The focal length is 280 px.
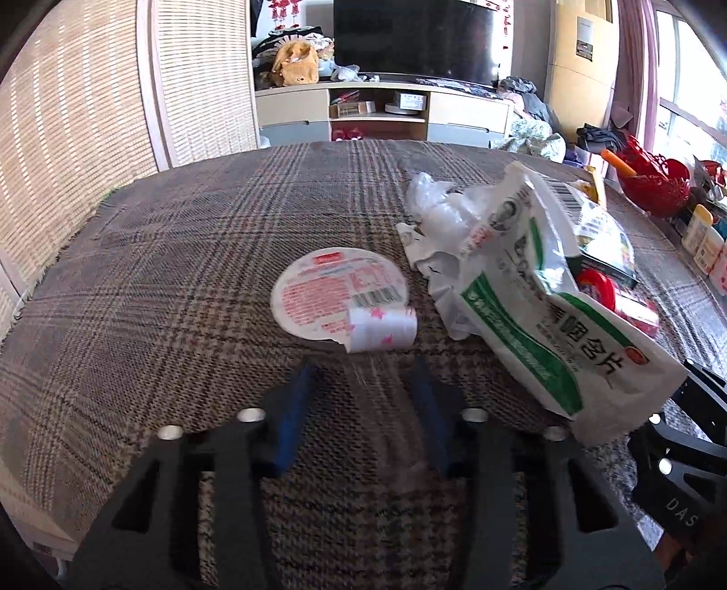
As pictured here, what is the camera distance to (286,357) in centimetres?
12.9

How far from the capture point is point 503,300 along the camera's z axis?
0.336 feet

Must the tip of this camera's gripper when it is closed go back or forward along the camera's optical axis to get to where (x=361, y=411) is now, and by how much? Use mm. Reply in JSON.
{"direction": "back", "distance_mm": 20}

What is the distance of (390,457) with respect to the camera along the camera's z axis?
3.77 inches

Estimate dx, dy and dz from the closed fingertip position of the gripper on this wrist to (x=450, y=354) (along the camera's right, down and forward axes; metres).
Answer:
(0.043, -0.005, 0.000)

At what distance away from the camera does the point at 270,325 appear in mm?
143

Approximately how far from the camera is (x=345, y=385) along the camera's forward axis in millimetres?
120

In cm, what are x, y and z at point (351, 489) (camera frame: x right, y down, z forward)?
(-0.5, 7.4, 8.7)

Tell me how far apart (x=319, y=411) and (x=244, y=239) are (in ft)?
0.490

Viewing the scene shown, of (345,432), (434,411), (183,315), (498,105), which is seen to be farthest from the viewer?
(498,105)

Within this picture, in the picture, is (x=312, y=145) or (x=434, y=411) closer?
(x=434, y=411)

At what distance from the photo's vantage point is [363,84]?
109.3 cm

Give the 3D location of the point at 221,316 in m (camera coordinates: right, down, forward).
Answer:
(-0.082, 0.014, 0.147)

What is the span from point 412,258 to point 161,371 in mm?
165

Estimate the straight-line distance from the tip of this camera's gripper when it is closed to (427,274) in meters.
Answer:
0.066

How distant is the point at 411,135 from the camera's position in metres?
1.331

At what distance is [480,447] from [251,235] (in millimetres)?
205

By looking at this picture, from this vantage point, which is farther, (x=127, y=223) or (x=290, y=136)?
(x=290, y=136)

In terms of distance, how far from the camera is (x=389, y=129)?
51.89 inches

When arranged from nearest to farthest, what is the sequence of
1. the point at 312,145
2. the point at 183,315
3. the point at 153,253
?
1. the point at 183,315
2. the point at 153,253
3. the point at 312,145

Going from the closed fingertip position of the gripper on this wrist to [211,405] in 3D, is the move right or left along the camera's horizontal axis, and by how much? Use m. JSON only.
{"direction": "left", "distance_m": 0.070}

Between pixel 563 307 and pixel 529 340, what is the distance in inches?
0.87

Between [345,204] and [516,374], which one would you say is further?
[345,204]

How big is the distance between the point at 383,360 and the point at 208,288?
0.120 meters

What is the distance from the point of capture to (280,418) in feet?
0.252

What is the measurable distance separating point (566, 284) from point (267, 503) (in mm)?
139

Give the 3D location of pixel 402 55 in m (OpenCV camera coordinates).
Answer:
(0.226, -1.404, 1.198)
